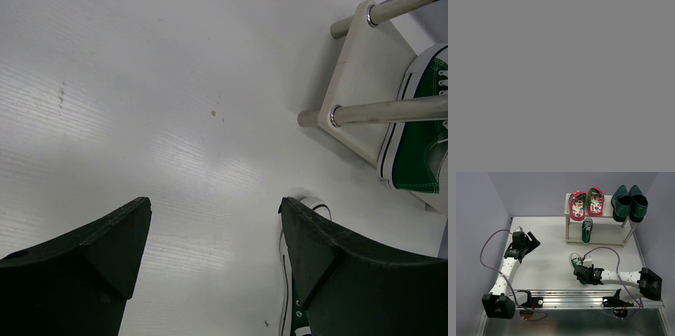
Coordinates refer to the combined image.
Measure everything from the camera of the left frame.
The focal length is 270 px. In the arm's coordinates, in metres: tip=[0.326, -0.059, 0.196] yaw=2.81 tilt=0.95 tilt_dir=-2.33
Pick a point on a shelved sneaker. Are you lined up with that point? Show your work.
Shelved sneaker: pixel (420, 136)
Spot straight below the gripper: (139, 178)
Offset right in the picture ≈ 0.380 m
Offset up in the picture ≈ 0.051 m
Picture right, in the arm's axes = (cos(yaw), sin(yaw)) = (cos(2.81), sin(2.81)) = (-0.946, 0.326)
Picture up, in the arm's axes = (-sin(yaw), cos(yaw)) = (-0.326, -0.946)
Move = offset right * picture right + offset up * picture up = 0.380 * (-0.946, 0.326) + 0.051 * (-0.326, -0.946) = (-0.376, 0.076) m
Goal = tip + move = (0.326, -0.059) + (-0.376, 0.076) = (-0.050, 0.017) m
Distance to move = sqrt((-0.376)^2 + 0.076^2) = 0.384 m
Lined up (within 0.02 m)? 0.384 >= 0.02, so no
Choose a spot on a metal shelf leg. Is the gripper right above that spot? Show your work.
Metal shelf leg: pixel (382, 110)
Spot straight below the gripper: (139, 178)
Offset right in the picture ≈ 0.242 m
Offset up in the picture ≈ 0.075 m
Picture right, in the arm's axes = (cos(yaw), sin(yaw)) = (cos(2.81), sin(2.81)) = (-0.946, 0.326)
Picture up, in the arm's axes = (-sin(yaw), cos(yaw)) = (-0.326, -0.946)
Move = offset right * picture right + offset up * picture up = 0.242 * (-0.946, 0.326) + 0.075 * (-0.326, -0.946) = (-0.253, 0.008) m
Goal = tip + move = (0.326, -0.059) + (-0.253, 0.008) = (0.073, -0.051) m
Distance to move = sqrt((-0.253)^2 + 0.008^2) = 0.253 m
Lined up (within 0.02 m)? 0.253 >= 0.02, so no
